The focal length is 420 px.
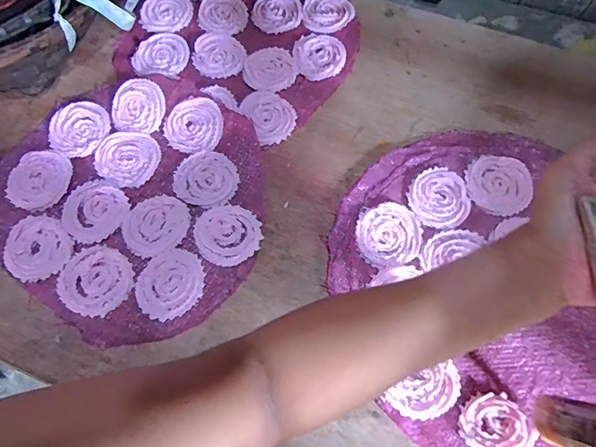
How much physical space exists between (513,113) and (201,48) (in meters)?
0.43

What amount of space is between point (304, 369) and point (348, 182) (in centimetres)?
27.1

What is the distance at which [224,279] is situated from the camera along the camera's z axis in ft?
1.53

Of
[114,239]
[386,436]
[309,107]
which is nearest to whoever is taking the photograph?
[386,436]

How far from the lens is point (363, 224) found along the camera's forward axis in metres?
0.48

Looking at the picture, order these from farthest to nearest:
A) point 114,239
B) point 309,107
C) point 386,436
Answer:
point 309,107, point 114,239, point 386,436

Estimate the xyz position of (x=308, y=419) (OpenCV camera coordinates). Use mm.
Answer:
(7, 136, 304)

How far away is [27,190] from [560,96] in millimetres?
684

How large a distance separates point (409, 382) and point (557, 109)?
403mm

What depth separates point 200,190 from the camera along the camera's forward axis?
502 millimetres

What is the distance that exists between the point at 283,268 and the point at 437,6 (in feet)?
1.84

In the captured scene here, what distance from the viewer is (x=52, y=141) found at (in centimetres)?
51.1

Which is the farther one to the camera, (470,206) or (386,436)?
(470,206)

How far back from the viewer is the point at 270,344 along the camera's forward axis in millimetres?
304

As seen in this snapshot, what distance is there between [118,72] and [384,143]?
370 mm

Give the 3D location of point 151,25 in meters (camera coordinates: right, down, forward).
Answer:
(-0.214, -0.290, 0.590)

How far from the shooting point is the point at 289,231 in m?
0.49

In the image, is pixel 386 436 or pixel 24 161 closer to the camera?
pixel 386 436

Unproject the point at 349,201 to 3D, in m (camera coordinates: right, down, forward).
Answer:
(0.059, -0.027, 0.494)

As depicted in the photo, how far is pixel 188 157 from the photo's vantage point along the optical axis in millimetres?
513

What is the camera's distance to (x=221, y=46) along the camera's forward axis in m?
0.57

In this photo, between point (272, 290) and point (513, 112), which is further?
point (513, 112)

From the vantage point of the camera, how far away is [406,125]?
546 mm
